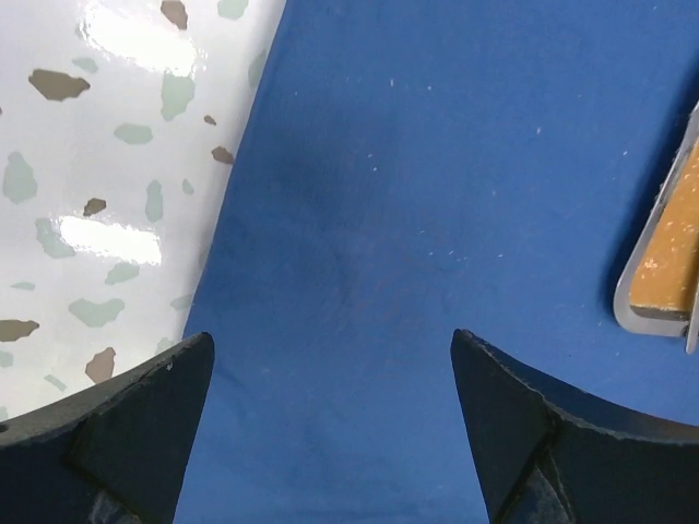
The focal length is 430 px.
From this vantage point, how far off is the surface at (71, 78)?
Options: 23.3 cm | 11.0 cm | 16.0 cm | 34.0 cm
16.0 cm
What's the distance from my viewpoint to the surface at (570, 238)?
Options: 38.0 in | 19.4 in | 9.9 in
9.9 in
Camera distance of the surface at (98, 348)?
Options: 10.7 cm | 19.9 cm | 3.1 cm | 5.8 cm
19.9 cm
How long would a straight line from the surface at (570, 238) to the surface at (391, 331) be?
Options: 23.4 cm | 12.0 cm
12.0 cm
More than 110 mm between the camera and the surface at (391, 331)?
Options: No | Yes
Yes
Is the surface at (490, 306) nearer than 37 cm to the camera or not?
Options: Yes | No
Yes
